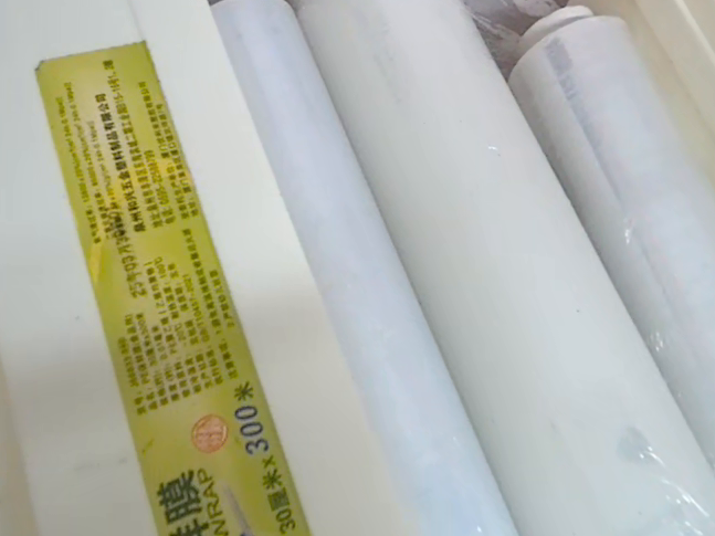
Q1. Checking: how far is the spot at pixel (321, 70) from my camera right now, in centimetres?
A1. 29.4 cm.

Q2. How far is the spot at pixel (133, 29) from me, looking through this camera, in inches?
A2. It's about 8.6 in away.

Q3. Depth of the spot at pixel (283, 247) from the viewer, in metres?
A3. 0.202 m from the camera.

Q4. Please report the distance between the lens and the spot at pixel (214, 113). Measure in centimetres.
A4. Looks like 21.3 cm.

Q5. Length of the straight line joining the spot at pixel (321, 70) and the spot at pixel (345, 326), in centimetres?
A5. 10.4 cm

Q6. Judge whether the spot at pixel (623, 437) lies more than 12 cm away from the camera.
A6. yes

